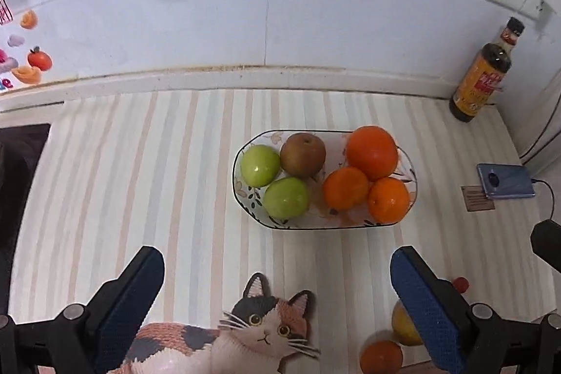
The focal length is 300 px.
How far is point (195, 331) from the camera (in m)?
0.329
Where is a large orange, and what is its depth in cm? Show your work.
Pixel: (372, 150)
Endpoints: (351, 134), (395, 168)
Span in the image = √((395 - 351)² + (168 - 134)²) = 56 px
True span ≈ 7.8 cm
Depth = focal length · true span / span in the image = 300 · 7.8 / 56 = 41.8 cm
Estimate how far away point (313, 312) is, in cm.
35.0
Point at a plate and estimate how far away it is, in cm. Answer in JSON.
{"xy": [320, 218], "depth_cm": 40.1}
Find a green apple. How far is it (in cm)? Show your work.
Pixel: (261, 165)
Endpoints: (260, 145), (260, 187)
Span in the image = 187 - 145 = 42 px
True span ≈ 5.5 cm
Depth = focal length · true span / span in the image = 300 · 5.5 / 42 = 39.3 cm
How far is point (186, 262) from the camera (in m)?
0.374
